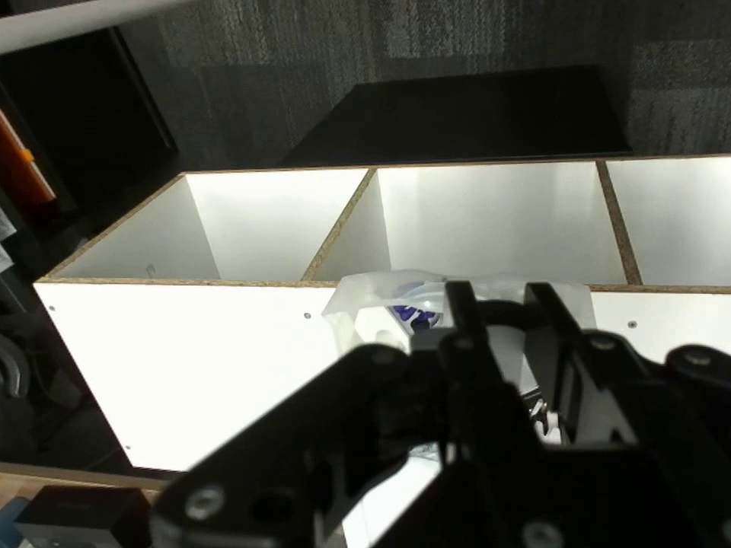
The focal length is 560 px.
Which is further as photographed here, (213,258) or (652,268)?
(213,258)

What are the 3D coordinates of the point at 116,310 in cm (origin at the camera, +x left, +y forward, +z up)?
(26.2, 61.3, -3.9)

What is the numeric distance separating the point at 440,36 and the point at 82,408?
1.68 m

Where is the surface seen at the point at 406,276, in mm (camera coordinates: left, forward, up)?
(-27, 361, -2)

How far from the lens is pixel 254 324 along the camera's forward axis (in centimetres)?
57.4

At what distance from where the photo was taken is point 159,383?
2.167 feet

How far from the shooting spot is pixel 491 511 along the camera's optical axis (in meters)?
0.07

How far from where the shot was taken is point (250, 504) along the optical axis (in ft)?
0.27

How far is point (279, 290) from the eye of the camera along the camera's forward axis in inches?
21.34

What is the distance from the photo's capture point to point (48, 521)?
0.93 metres

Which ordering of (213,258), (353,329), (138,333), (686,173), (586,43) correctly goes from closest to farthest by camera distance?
(353,329), (138,333), (686,173), (213,258), (586,43)

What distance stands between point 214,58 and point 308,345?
931mm

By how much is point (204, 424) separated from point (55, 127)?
2.412 feet

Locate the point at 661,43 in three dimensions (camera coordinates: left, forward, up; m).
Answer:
(-0.559, 1.024, 0.436)

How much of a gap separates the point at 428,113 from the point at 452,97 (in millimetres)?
93

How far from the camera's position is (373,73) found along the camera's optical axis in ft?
3.92

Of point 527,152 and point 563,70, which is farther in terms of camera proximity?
point 563,70

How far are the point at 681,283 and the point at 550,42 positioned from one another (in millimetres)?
573

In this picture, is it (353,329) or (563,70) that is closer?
(353,329)

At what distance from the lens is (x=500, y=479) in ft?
0.25

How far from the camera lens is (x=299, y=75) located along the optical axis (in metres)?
1.24

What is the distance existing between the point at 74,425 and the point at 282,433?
2.10 meters

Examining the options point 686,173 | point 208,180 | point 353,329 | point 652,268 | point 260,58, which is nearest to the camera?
point 353,329
